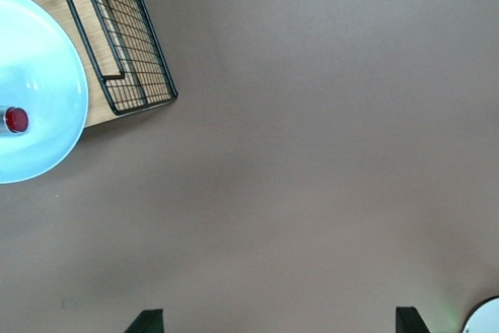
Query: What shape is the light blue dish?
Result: It looks round, though part of it is out of view.
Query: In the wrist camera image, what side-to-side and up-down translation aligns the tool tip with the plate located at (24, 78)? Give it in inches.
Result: For the TCP to aim directly at the plate located at (24, 78), the required in-plane correction is 10.2 inches to the left and 4.9 inches up.
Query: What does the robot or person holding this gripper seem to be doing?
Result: It seems to be moving an open gripper over a mostly empty surface, perhaps to handle the items near the edge.
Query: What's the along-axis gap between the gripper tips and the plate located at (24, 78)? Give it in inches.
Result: The along-axis distance from the fingertips to the plate located at (24, 78) works out to 9.0 inches.
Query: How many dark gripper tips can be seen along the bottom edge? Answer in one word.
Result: Two
